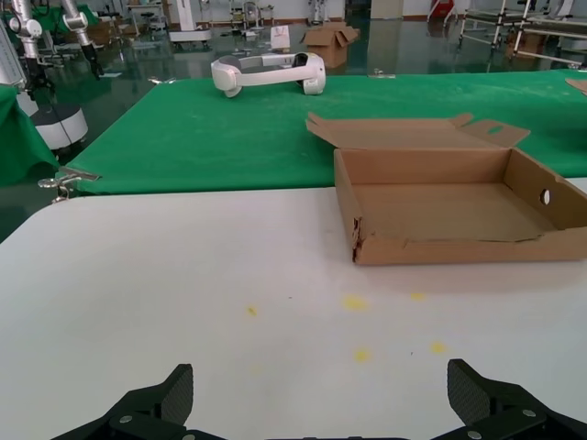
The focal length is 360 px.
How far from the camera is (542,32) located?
3735mm

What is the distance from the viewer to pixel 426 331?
323 mm

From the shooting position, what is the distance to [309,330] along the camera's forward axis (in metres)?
0.329

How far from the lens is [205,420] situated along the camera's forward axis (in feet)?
0.870

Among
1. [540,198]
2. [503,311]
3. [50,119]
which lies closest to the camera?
[503,311]

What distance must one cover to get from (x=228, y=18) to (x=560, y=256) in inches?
240.72

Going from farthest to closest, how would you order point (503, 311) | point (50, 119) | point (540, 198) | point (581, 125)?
point (50, 119) > point (581, 125) > point (540, 198) > point (503, 311)

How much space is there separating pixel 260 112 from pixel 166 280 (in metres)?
0.525

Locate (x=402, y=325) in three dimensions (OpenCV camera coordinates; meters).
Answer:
(0.102, 0.099, 0.329)

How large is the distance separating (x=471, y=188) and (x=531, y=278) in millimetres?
192

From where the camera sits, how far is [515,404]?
0.112 meters

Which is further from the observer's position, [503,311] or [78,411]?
[503,311]

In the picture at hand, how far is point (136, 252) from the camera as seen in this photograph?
43.4cm

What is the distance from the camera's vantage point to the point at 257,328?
33.3 cm

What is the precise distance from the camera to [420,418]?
261 mm

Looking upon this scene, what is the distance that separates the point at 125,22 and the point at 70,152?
11.999 feet

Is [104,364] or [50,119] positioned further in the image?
[50,119]

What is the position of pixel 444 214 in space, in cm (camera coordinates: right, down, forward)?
(20.2, -0.6, 47.4)

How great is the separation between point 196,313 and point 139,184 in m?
0.305

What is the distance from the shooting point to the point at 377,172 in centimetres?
53.0

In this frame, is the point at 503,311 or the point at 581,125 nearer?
the point at 503,311

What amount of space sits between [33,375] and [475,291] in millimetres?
412

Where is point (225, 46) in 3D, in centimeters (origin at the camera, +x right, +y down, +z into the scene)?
(-95.8, -250.3, 520.7)
